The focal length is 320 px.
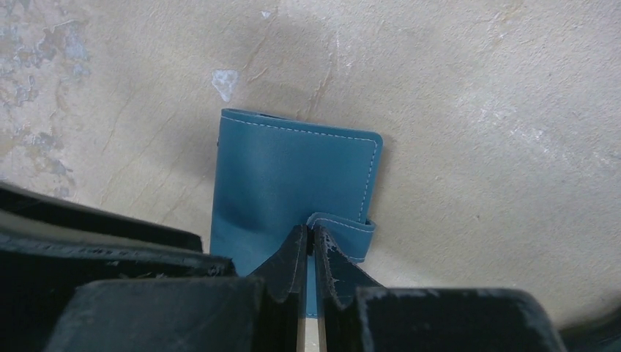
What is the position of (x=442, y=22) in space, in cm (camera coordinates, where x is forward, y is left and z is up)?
(13.8, -5.5, 6.9)

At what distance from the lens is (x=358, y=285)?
80 mm

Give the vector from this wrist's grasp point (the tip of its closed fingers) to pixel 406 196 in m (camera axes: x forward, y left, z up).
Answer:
(0.013, -0.047, 0.018)

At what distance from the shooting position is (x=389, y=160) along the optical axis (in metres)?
0.159

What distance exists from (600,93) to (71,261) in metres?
0.194

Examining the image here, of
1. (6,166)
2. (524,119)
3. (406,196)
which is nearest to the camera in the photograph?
(524,119)

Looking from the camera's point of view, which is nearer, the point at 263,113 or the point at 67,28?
the point at 263,113

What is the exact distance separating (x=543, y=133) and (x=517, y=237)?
4.9 centimetres

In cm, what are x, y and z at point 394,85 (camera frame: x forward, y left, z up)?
(15.0, -3.7, 4.5)

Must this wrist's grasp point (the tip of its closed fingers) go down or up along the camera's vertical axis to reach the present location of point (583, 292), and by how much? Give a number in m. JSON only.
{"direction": "down", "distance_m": 0.026}

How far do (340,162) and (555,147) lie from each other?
0.094m

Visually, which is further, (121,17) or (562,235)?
(121,17)

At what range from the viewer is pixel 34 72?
21.4cm

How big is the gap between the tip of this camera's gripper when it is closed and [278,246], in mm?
21

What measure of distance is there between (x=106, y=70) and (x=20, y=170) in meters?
0.124

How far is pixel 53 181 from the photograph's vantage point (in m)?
0.234

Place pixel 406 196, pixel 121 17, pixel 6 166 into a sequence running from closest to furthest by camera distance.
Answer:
pixel 406 196 → pixel 121 17 → pixel 6 166

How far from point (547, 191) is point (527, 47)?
0.063 meters

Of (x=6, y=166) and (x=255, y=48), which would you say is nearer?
(x=255, y=48)

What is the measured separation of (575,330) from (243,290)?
184 mm

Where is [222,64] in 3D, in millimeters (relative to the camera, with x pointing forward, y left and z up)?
(173, 51, 63)

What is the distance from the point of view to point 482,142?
14.5 centimetres

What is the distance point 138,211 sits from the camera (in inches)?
8.54

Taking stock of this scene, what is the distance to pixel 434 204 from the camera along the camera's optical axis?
6.21 inches

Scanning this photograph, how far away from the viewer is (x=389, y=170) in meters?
0.160

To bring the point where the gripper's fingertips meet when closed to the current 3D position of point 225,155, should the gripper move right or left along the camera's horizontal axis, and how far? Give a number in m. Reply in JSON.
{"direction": "left", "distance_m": 0.042}

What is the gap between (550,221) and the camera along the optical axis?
0.144 m
